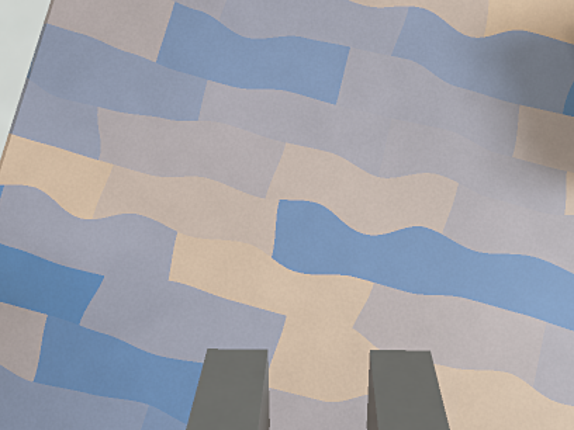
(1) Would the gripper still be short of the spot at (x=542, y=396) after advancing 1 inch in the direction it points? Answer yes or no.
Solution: Yes.
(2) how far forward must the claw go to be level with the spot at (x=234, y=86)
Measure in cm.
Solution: 10.7
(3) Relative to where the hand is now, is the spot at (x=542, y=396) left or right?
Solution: right
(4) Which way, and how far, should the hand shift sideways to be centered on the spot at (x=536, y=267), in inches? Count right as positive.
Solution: 2.3
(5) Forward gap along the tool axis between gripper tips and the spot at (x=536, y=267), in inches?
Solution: 3.2
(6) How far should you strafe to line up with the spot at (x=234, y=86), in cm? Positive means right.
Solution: -2.4
